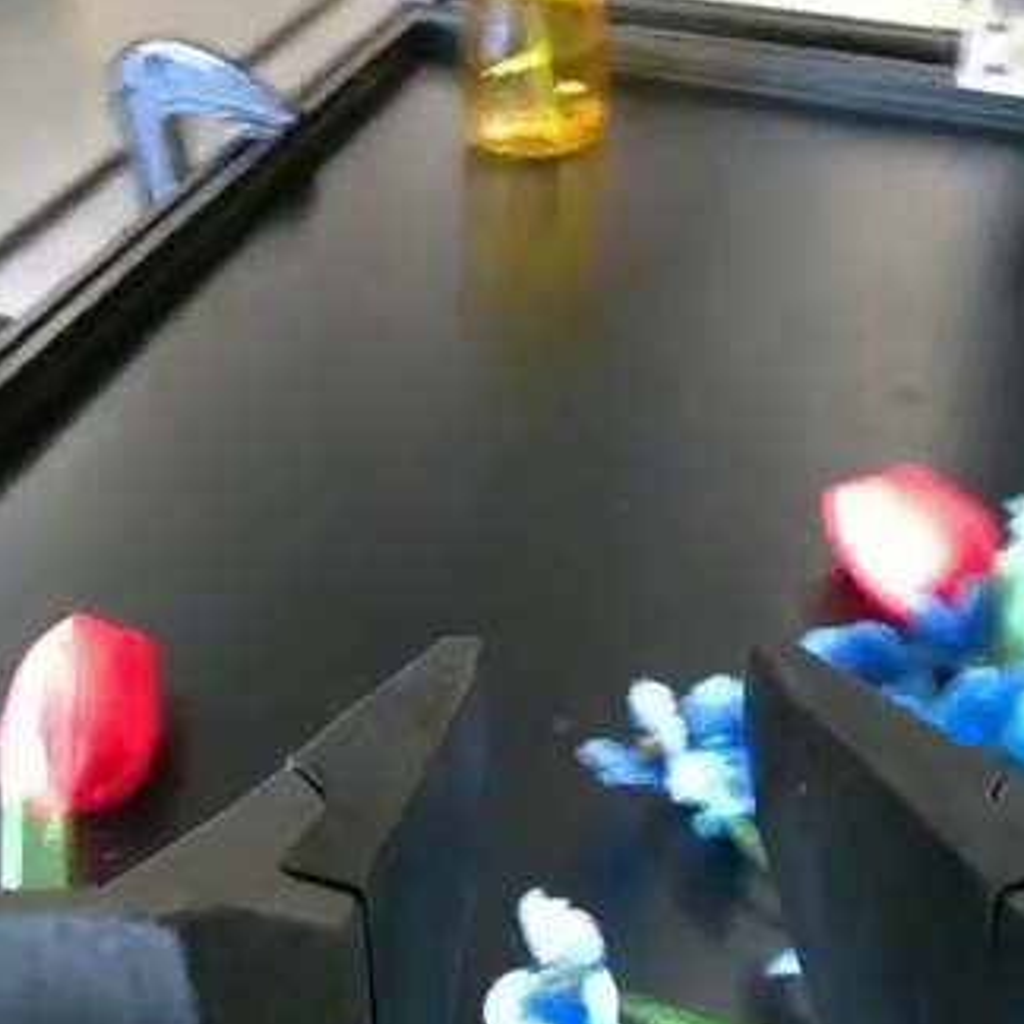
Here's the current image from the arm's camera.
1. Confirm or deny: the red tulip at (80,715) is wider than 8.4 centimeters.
no
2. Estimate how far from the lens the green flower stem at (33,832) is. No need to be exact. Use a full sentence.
The green flower stem at (33,832) has a depth from the camera of 0.22 meters.
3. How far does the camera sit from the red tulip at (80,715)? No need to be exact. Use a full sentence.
Seen from the camera, the red tulip at (80,715) lies at a depth of 0.23 meters.
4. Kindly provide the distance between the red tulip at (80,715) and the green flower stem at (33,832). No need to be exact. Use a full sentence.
The Euclidean distance from the red tulip at (80,715) to the green flower stem at (33,832) measures 0.03 meters.
